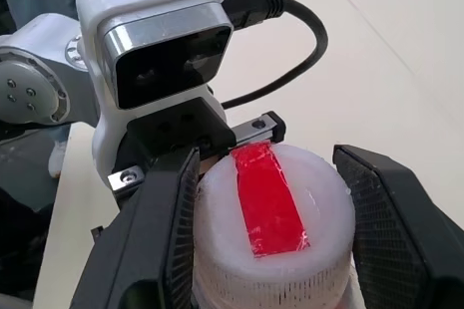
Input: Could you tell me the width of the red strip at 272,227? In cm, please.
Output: 1.2
